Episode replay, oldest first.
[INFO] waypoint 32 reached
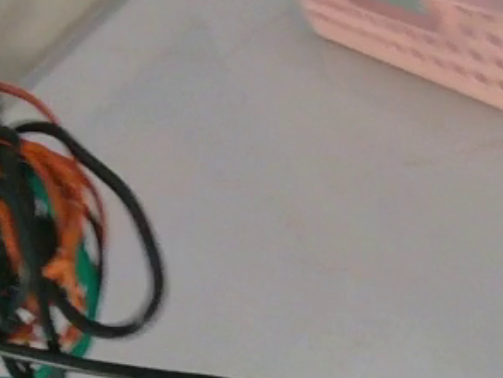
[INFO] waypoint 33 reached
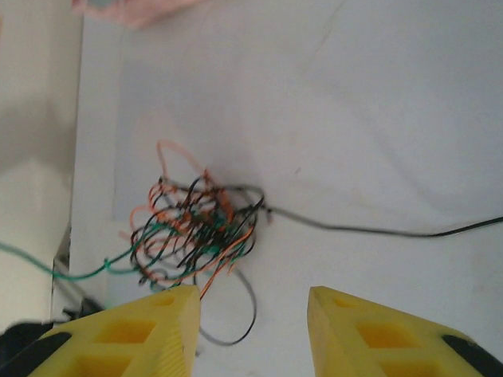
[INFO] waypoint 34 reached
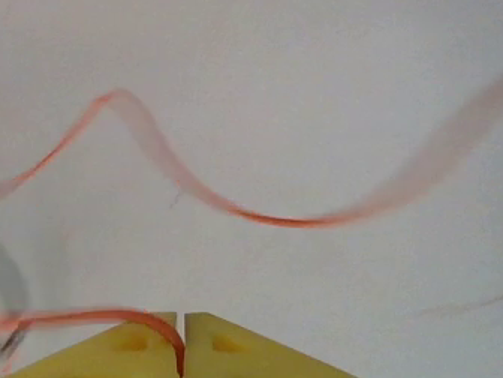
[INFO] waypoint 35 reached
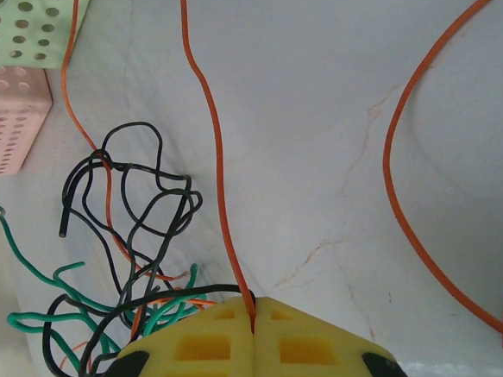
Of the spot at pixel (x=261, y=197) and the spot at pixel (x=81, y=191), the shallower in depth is the spot at pixel (x=261, y=197).
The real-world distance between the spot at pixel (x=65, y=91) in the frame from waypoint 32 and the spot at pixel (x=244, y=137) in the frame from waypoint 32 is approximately 21.4 cm.
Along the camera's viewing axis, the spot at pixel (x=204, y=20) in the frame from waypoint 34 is 25.8 cm out.
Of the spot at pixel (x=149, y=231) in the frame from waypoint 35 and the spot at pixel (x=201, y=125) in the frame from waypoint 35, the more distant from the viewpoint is the spot at pixel (x=149, y=231) in the frame from waypoint 35.
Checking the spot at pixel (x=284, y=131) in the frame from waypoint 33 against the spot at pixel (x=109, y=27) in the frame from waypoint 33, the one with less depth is the spot at pixel (x=284, y=131) in the frame from waypoint 33.
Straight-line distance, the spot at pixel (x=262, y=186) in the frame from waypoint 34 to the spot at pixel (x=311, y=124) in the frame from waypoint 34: 3.3 cm.
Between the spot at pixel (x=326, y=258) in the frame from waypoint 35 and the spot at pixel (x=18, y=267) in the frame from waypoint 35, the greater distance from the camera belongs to the spot at pixel (x=18, y=267) in the frame from waypoint 35.
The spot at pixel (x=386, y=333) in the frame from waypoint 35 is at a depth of 11.1 cm.
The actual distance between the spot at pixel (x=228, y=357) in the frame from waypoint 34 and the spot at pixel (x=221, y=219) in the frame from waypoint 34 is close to 17.8 cm.
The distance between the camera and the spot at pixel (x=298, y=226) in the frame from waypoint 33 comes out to 24.3 cm.
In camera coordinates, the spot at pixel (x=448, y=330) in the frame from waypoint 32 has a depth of 29.4 cm.
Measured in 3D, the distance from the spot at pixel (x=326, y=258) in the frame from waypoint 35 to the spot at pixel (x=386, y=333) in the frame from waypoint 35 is 3.1 cm.
